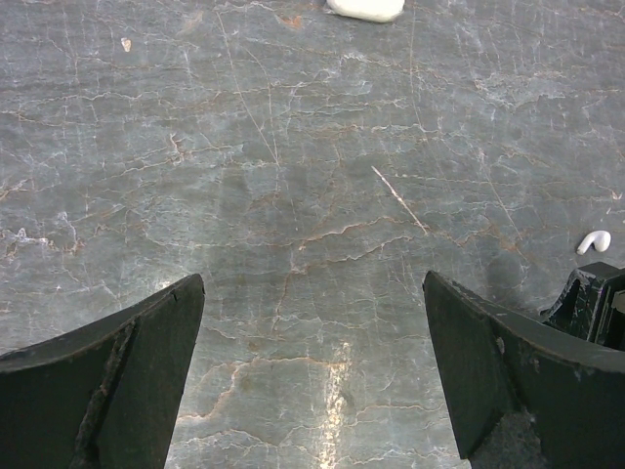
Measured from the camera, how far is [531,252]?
1.060 feet

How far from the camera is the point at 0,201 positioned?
0.782ft

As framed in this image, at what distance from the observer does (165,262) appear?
0.255 meters

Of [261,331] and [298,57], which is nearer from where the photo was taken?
[261,331]

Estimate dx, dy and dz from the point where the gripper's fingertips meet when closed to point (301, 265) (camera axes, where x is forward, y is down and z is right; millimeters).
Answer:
(127, 2, -10)

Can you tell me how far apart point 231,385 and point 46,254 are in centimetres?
14.5

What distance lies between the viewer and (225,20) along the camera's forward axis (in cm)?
29.2

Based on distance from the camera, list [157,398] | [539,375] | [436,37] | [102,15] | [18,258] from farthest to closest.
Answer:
1. [436,37]
2. [102,15]
3. [18,258]
4. [157,398]
5. [539,375]

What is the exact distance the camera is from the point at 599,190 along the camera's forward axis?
0.351 meters

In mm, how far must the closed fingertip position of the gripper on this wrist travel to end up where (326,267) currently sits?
131

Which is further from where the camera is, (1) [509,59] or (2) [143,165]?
(1) [509,59]

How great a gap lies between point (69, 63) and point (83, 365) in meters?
0.268

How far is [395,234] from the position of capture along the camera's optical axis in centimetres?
29.7

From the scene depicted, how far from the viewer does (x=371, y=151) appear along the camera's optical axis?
0.303 metres

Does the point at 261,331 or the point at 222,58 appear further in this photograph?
the point at 222,58

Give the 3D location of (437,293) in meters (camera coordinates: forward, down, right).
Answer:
(0.134, 0.020, 0.042)

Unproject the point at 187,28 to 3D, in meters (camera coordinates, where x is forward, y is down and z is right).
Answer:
(0.284, -0.155, -0.098)

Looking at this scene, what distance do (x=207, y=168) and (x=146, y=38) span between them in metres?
0.106

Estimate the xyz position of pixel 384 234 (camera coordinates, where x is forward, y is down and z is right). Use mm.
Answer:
(295, -2, 51)

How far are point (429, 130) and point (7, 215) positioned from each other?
1.012ft

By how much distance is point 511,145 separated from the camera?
0.336 meters

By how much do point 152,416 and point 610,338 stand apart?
217mm

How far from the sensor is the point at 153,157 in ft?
0.867

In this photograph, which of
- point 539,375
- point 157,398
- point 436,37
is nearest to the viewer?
point 539,375

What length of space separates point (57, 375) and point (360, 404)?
238 millimetres

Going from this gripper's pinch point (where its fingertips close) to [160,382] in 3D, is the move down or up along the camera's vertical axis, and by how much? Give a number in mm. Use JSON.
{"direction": "down", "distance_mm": 23}

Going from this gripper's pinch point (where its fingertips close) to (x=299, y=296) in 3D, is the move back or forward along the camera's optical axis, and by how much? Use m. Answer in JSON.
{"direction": "forward", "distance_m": 0.123}
